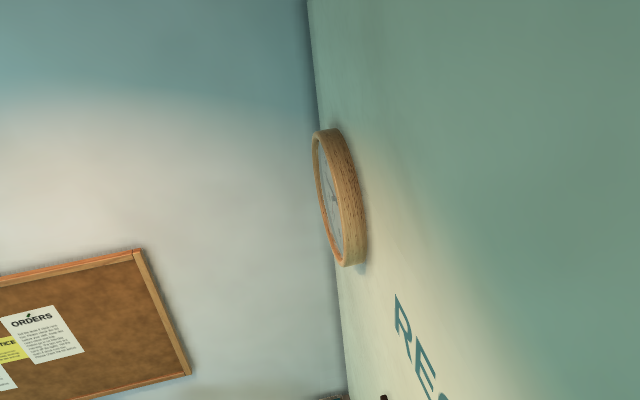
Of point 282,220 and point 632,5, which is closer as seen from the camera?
point 632,5

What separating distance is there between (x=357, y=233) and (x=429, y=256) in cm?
31.1

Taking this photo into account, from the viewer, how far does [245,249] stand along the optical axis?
1301 millimetres

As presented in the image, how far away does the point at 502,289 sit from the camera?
0.368 m

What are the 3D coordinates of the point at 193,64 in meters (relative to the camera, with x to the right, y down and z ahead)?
(-0.286, -0.307, 0.996)

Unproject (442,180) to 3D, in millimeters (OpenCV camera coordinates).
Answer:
(124, -20, 445)

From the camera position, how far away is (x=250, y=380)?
1621 millimetres

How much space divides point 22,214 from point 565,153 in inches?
48.05

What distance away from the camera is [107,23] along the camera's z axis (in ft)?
3.007

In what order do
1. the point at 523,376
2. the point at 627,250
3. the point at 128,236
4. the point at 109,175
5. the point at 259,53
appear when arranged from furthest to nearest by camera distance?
the point at 128,236, the point at 109,175, the point at 259,53, the point at 523,376, the point at 627,250

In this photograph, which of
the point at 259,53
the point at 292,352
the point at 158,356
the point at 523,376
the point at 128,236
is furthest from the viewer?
the point at 292,352

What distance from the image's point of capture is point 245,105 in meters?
1.071

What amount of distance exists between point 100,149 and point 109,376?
0.810m

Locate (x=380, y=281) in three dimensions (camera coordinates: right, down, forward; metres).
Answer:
(0.112, 0.151, 0.813)

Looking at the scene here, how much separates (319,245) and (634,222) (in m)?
1.150

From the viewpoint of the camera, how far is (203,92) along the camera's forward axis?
103.3 centimetres

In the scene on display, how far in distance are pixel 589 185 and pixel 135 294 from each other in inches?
50.20

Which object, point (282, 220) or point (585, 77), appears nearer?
point (585, 77)

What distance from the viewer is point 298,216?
127.9cm

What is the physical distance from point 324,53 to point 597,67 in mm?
724

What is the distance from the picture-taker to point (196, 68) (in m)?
1.002

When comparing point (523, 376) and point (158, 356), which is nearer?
point (523, 376)

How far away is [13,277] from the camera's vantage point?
1.162 meters
